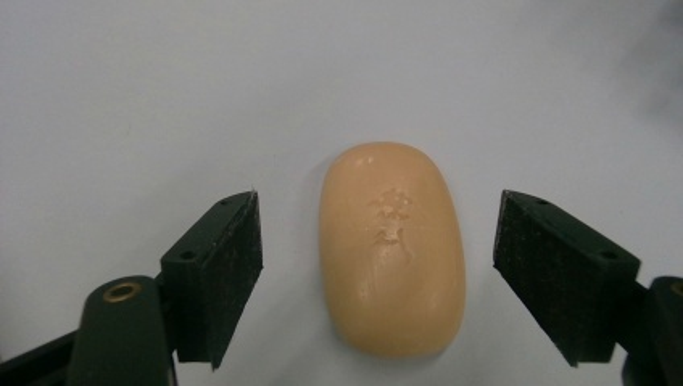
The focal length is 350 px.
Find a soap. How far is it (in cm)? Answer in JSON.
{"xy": [392, 248], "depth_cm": 12.9}
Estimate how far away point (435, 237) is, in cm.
13.3
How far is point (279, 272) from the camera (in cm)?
14.8
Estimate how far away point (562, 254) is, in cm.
7.4
